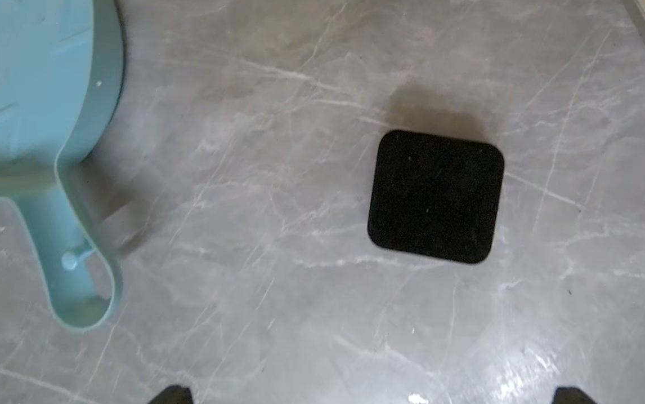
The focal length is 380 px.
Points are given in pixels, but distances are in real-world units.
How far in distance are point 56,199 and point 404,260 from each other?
17.9 cm

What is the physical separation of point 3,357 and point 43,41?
174 mm

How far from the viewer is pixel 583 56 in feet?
0.559

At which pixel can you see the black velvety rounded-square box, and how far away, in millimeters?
(436, 195), 169 millimeters

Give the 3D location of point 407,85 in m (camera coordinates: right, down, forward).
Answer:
(0.045, -0.056, 0.189)

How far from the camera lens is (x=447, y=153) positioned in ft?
0.545

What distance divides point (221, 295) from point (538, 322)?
0.170 meters

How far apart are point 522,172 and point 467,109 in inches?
1.58

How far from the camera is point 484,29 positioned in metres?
0.179

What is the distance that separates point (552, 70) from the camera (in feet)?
0.570

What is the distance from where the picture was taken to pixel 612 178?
0.567 ft

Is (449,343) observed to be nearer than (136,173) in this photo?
Yes

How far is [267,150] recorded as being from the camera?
8.12 inches

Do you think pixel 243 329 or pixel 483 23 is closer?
pixel 483 23

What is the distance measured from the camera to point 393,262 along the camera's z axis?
0.199 m

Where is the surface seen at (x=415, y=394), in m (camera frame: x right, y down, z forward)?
(0.051, 0.096, 0.203)

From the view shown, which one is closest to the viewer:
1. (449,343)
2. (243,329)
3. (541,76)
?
(541,76)

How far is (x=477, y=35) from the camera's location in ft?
0.589
